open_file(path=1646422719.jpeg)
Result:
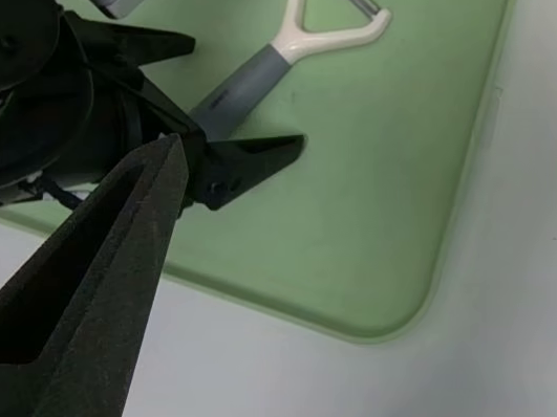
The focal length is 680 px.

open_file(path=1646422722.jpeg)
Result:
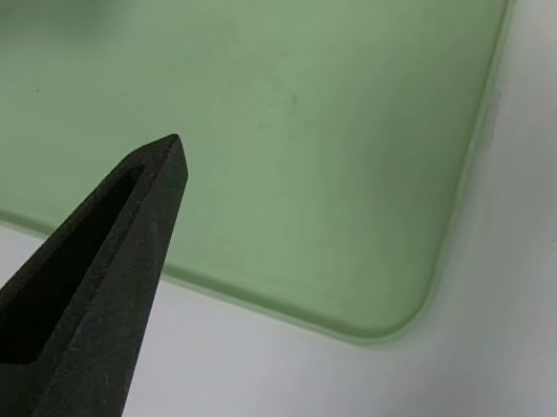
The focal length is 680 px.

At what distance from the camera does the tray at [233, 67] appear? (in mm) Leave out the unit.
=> 401
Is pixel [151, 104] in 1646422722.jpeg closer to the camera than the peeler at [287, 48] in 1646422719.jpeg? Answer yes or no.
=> No.
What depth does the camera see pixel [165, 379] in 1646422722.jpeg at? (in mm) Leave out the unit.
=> 384
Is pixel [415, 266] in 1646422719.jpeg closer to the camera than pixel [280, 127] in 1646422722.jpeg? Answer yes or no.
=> Yes.
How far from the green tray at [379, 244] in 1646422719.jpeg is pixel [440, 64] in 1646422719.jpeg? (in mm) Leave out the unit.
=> 98
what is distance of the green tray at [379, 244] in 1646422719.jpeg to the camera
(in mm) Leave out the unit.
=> 339
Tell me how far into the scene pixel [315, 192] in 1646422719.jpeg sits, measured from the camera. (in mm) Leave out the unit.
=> 360
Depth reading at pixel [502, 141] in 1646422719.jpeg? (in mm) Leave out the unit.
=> 322
